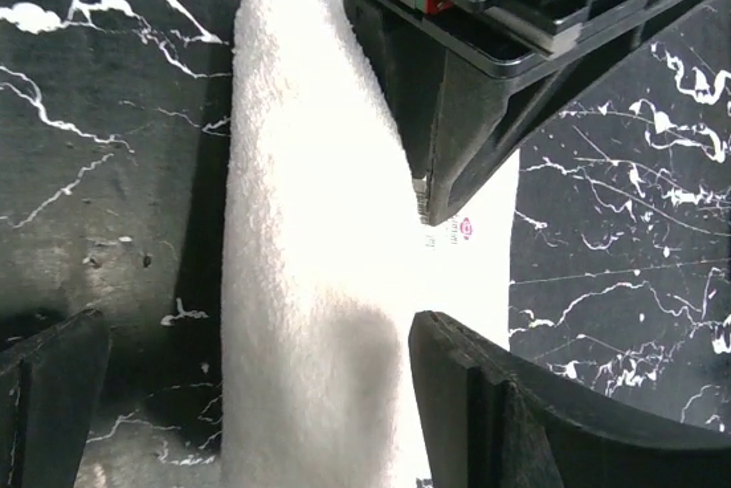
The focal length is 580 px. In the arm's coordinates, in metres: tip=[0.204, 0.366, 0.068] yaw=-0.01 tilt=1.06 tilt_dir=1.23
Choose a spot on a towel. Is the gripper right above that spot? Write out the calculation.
Towel: pixel (333, 276)
Spot straight below the gripper: (230, 320)
Gap right in the picture ≈ 0.024 m
Gap up in the picture ≈ 0.012 m
Picture right, in the arm's axes = (cos(yaw), sin(yaw)) = (cos(-0.01), sin(-0.01)) = (1.000, -0.010)
Picture up, in the arm's axes = (-sin(yaw), cos(yaw)) = (0.010, 1.000)
Move = gap right × picture right + gap up × picture up = 0.024 × (1.000, -0.010) + 0.012 × (0.010, 1.000) = (0.024, 0.012) m
Target = tip + move = (0.204, 0.366) + (0.024, 0.012) = (0.228, 0.378) m
Length of the move = √(0.024² + 0.012²) = 0.027 m
Lined up (within 0.02 m)? 0.027 ≥ 0.02, so no
